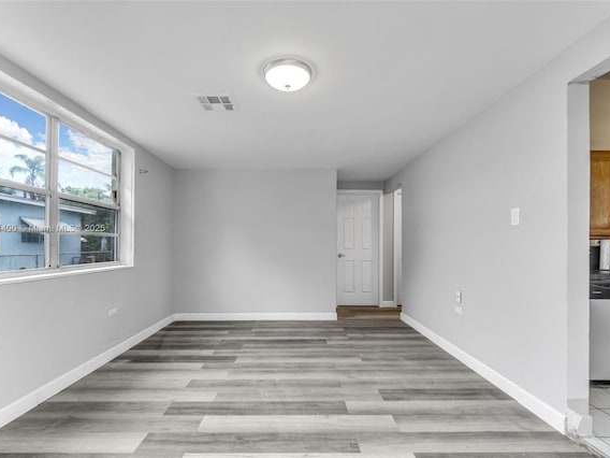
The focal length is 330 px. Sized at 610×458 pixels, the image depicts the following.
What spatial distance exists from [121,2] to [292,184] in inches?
142

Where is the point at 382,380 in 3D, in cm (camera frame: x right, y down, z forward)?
(67, 129, 284)

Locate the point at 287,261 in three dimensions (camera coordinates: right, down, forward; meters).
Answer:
(-0.27, 0.50, 5.12)

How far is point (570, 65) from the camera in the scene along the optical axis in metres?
1.96

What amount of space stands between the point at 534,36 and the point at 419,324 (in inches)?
137

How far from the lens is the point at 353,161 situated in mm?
4737

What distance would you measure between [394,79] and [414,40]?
0.44 m

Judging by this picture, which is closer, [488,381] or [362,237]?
[488,381]

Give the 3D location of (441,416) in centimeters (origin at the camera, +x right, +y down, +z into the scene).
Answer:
(93, 127, 224)

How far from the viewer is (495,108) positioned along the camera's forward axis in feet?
8.91

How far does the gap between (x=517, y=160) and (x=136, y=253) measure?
3.95 m

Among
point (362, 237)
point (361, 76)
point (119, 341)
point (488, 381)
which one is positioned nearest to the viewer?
point (361, 76)

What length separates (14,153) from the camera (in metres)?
2.39

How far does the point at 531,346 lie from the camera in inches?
89.7

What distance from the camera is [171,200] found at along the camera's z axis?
5077 mm

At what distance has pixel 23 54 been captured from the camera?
6.95 feet

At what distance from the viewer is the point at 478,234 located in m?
2.99

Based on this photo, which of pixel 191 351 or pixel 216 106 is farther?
pixel 191 351

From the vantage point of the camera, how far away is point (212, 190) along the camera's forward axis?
515 cm

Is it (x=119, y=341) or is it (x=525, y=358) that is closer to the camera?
(x=525, y=358)

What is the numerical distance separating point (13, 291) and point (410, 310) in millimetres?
4358

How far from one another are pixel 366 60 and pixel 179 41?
113 centimetres

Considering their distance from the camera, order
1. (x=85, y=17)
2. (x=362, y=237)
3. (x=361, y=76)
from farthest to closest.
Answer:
1. (x=362, y=237)
2. (x=361, y=76)
3. (x=85, y=17)
